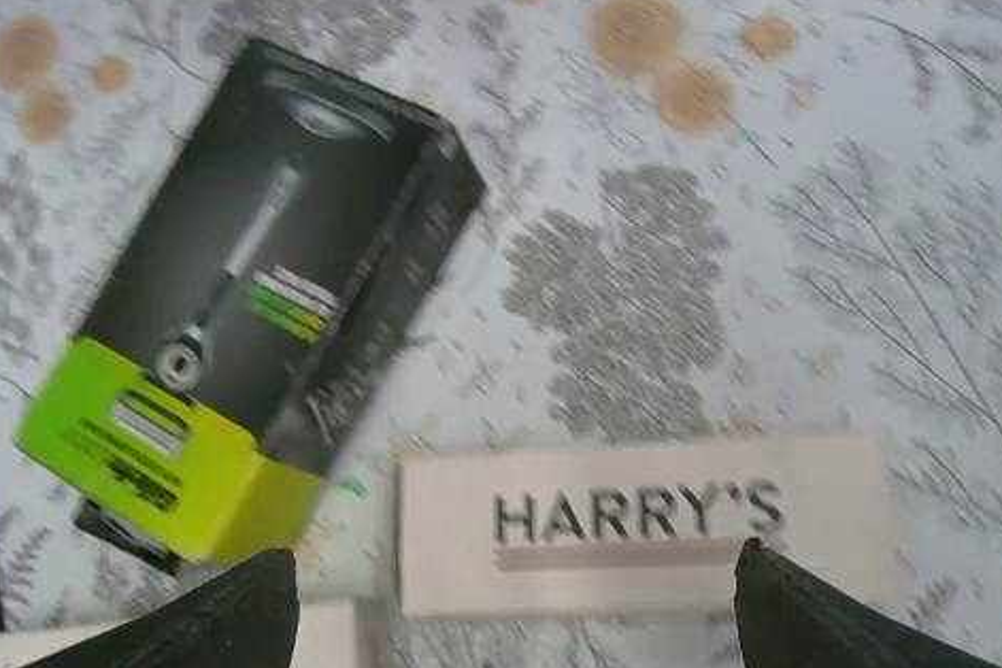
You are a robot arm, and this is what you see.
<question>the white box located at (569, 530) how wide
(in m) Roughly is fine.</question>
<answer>0.06 m</answer>
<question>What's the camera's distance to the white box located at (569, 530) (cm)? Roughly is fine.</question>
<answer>28 cm</answer>
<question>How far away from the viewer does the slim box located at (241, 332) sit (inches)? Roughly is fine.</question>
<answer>12 in</answer>
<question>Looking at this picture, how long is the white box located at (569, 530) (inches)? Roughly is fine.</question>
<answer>6 in</answer>
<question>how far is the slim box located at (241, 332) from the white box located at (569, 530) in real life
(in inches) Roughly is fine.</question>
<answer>5 in</answer>
